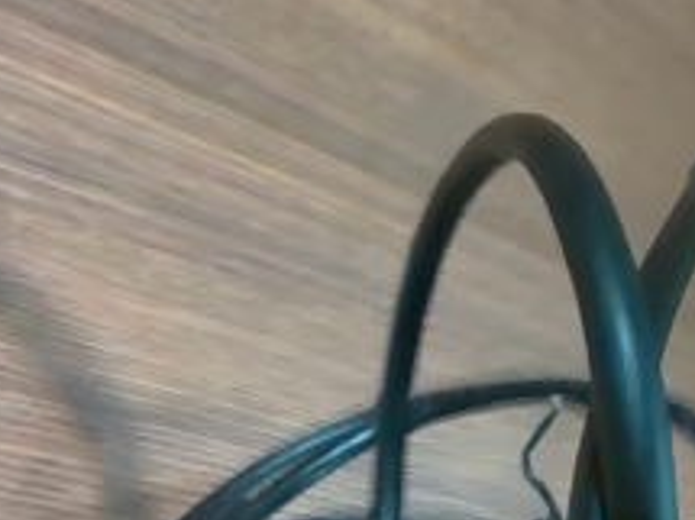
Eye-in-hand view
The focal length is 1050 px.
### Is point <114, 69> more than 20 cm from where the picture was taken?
Yes

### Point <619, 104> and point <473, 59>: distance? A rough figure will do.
About 8 cm

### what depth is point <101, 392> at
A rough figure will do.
About 32 cm

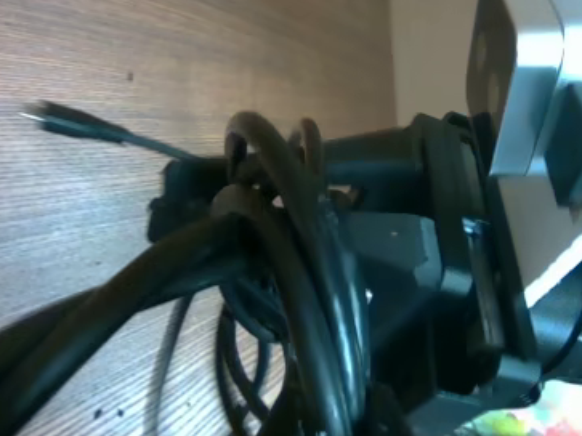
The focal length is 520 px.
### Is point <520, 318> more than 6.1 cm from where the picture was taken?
Yes

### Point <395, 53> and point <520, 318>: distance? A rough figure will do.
About 84 cm

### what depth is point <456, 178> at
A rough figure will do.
About 15 cm

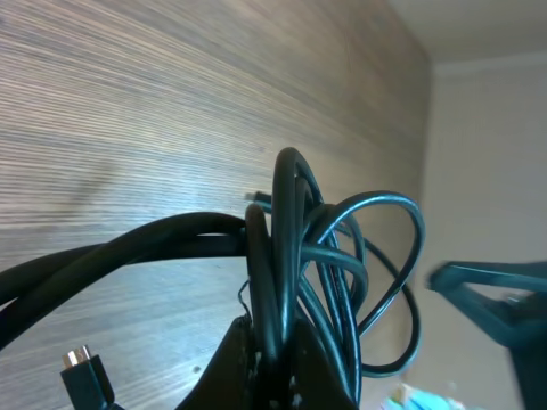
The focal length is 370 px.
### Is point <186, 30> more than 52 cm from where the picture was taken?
No

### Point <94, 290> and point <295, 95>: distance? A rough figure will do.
About 31 cm

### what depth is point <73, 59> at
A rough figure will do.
About 24 cm

